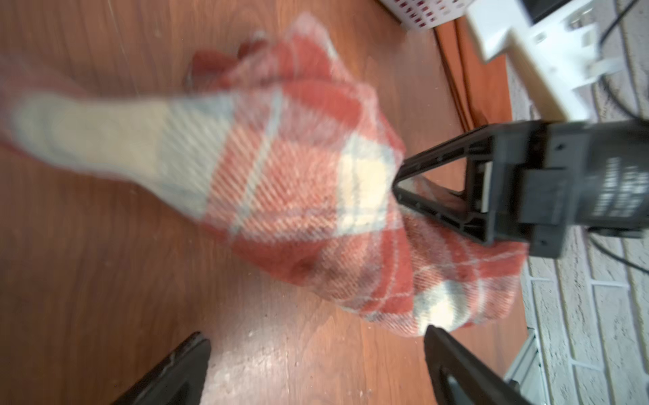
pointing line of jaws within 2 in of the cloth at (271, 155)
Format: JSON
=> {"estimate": false}
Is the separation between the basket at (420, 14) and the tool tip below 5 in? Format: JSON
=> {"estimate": false}
